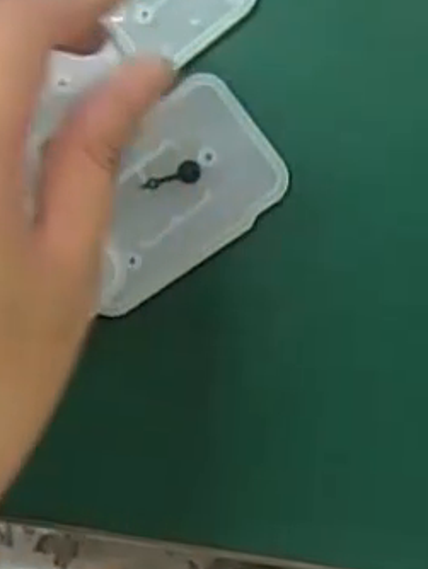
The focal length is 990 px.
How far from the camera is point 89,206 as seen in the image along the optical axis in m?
0.226

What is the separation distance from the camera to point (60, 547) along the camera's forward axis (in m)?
0.423

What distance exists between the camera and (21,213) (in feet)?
0.683

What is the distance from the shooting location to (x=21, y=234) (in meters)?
0.208

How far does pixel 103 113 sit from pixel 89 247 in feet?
0.101

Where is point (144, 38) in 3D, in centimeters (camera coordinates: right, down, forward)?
(-2.0, -7.1, 28.4)

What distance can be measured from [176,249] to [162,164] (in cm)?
2.5

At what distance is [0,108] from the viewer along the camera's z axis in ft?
0.663

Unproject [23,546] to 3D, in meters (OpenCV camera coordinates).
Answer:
(-0.083, 0.114, 0.430)

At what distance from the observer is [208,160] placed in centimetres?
28.4

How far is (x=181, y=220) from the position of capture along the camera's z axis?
0.283m

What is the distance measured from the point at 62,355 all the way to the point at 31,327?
0.047 feet

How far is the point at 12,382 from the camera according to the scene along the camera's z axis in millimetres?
208

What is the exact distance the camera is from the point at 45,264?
216 millimetres

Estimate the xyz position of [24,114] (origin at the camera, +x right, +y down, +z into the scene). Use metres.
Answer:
(-0.040, -0.036, 0.209)
